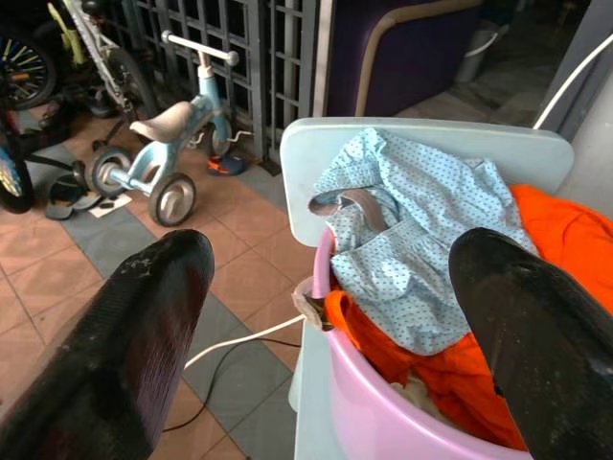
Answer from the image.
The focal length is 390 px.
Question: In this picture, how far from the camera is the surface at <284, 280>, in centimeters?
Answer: Estimated at 108.7cm.

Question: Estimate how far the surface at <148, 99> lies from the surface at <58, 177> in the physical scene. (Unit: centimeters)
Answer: About 39.3cm.

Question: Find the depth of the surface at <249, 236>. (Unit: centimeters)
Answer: Approximately 119.2cm.

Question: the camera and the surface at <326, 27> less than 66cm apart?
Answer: No

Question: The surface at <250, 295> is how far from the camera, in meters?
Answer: The camera is 1.052m from the surface at <250, 295>.

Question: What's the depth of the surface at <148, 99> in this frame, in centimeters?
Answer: The surface at <148, 99> sits about 128.2cm away.

